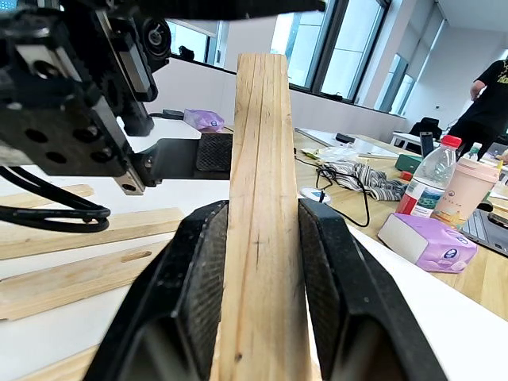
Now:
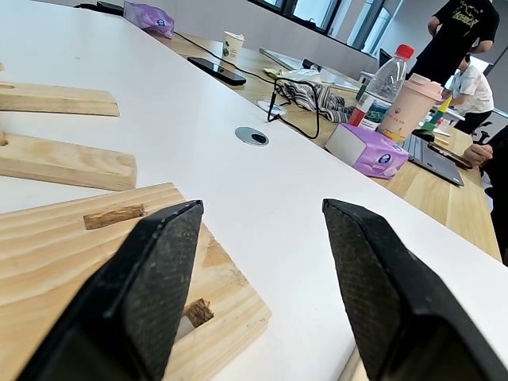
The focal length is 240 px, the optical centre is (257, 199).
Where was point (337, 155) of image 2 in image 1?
[394, 248]
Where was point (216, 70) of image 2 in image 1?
hidden
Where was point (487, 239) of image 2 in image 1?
out of view
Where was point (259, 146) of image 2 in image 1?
hidden
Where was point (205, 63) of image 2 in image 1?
hidden
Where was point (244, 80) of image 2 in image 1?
hidden
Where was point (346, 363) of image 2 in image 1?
out of view
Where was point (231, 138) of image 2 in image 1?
hidden
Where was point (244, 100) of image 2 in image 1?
hidden
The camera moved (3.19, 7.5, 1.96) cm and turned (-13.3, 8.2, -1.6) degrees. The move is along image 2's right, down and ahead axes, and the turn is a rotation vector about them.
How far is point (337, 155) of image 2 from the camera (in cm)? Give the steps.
In image 1: (394, 248)
Lens distortion: small
Without the rotation = (394, 248) rotated by (13.3, -8.2, 1.6) degrees = (349, 193)
Shift in y = 193 - 155 = 38 px
Pixels from centre = 193 - 199 = -6 px
Depth = (focal length * move down - pixels from centre * move ahead) / shift = (240 * 7.5 - (-6) * 1.96) / 38 = (1800 - (-11.76)) / 38 = 1811.76 / 38 = 47.7 cm
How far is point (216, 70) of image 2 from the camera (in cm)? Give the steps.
In image 1: hidden, so can't triangulate
Estimated depth ≈ 67.9 cm
